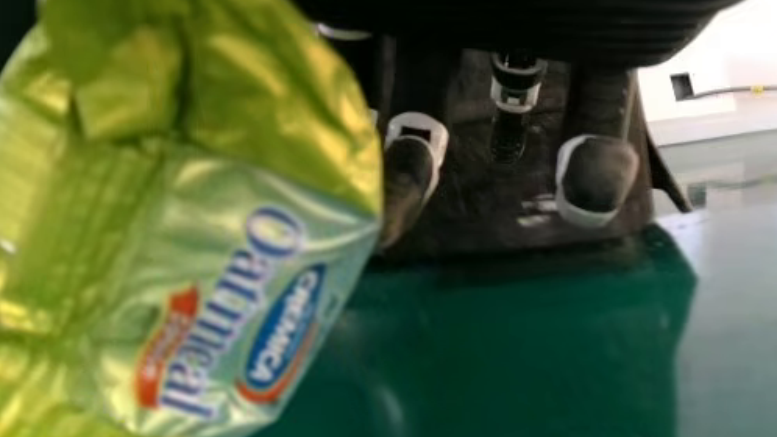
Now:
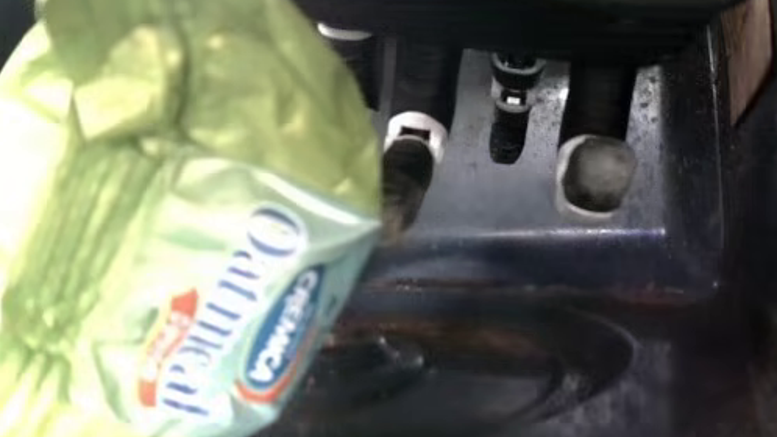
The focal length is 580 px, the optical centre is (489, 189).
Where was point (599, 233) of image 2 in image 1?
hidden
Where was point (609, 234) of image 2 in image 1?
hidden
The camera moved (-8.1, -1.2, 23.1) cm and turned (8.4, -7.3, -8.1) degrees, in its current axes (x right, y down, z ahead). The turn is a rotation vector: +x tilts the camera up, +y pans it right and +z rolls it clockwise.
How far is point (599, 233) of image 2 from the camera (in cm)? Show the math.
In image 1: hidden, so can't triangulate
Depth by eye: about 28.6 cm
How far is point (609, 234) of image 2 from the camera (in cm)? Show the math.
In image 1: hidden, so can't triangulate
Depth by eye: about 28.4 cm
